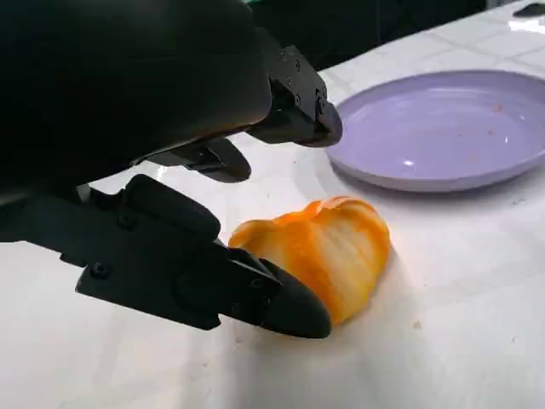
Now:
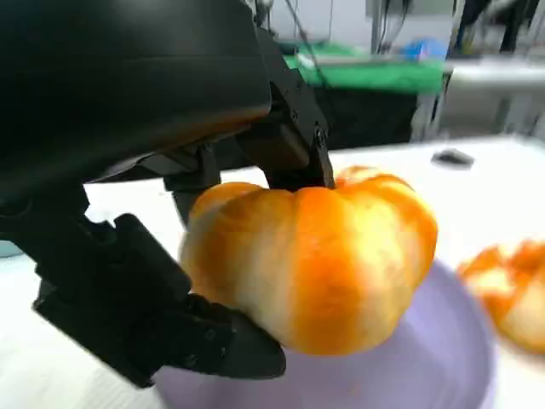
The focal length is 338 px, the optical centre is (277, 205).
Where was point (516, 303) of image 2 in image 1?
out of view
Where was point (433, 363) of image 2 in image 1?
[532, 139]
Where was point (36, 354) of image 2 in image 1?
[251, 186]
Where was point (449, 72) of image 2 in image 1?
out of view
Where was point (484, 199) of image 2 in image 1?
out of view
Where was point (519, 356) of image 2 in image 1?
out of view
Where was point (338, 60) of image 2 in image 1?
out of view
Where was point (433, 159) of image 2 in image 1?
[518, 15]
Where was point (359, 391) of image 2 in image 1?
[478, 161]
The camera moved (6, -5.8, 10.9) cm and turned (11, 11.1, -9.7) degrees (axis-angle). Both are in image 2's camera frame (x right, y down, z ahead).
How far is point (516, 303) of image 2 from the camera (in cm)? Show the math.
Same point in image 1: out of view, so can't triangulate
Estimated depth ~ 19.9 cm
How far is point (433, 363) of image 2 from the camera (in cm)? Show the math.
Same point in image 1: (532, 139)
Lens distortion: too large to triangulate
Estimated depth ~ 19.0 cm
